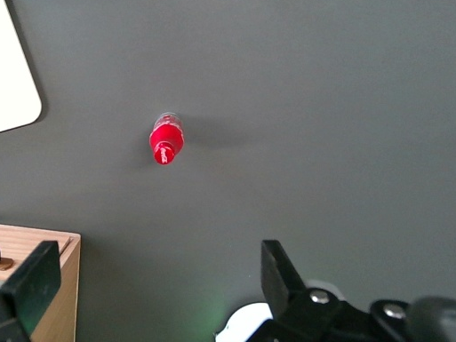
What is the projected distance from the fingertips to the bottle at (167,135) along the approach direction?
13.1 inches
